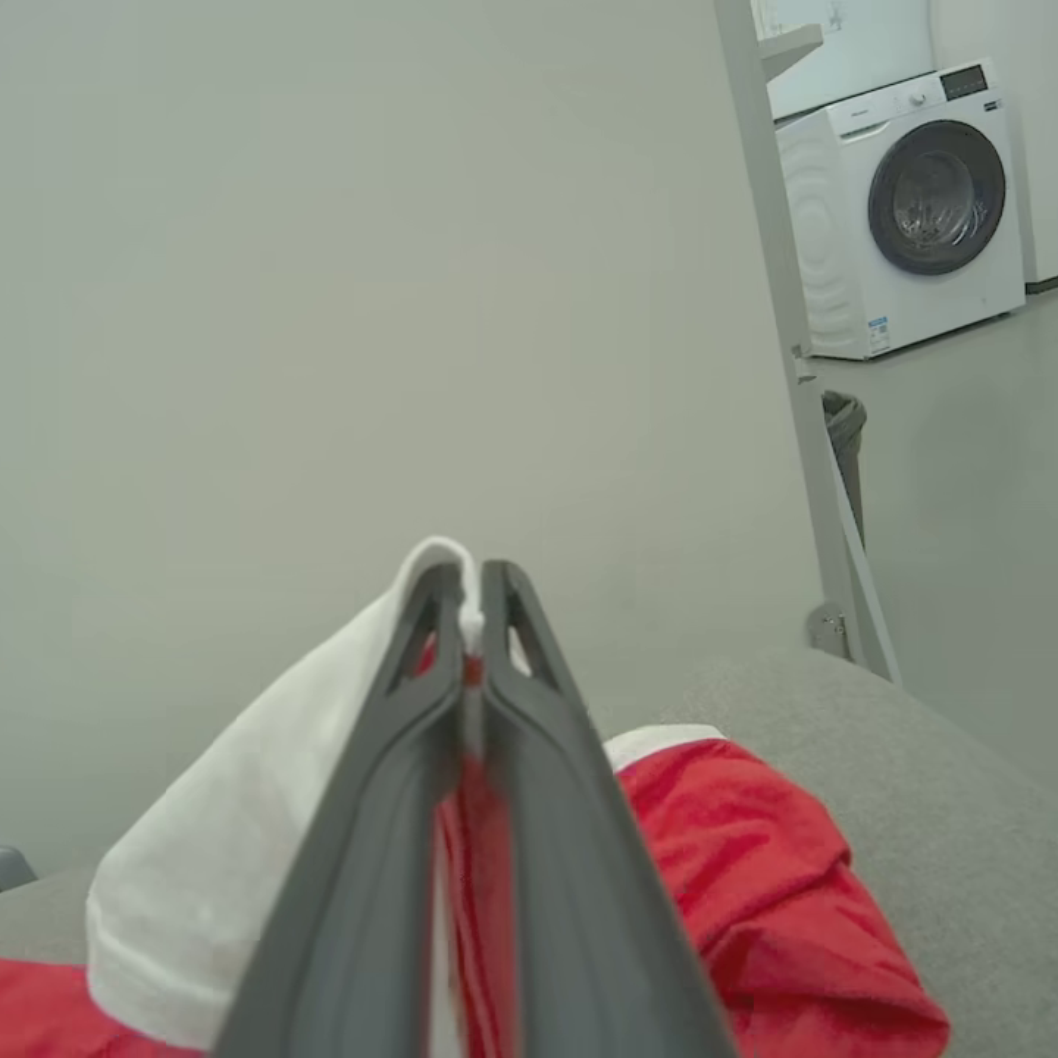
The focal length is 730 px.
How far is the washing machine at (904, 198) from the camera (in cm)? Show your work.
Real span ≈ 77.7 cm
Opposite edges: (887, 89), (927, 338)
Span in the image = √((927 − 887)² + (338 − 89)²) = 252 px
Depth = focal length × real span ÷ span in the image = 730 × 77.7 ÷ 252 = 225.1 cm
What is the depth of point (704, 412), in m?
0.642
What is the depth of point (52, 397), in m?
0.634
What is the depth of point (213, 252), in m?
0.601
